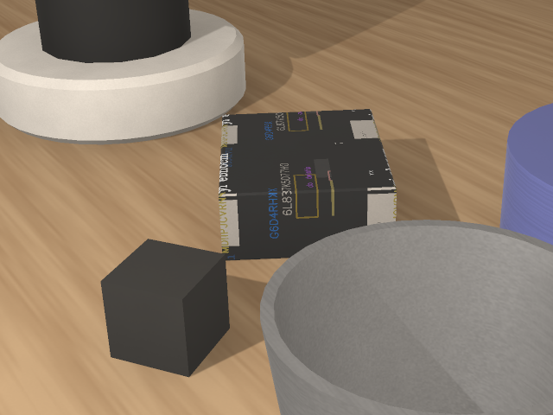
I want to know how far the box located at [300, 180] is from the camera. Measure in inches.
15.0 inches
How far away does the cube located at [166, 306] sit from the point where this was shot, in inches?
12.2 inches
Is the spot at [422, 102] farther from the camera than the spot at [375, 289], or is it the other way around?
The spot at [422, 102]
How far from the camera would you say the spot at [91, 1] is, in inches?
19.2 inches
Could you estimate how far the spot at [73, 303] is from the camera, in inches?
14.3 inches
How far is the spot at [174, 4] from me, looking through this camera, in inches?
20.0 inches
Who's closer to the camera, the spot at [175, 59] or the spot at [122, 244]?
The spot at [122, 244]
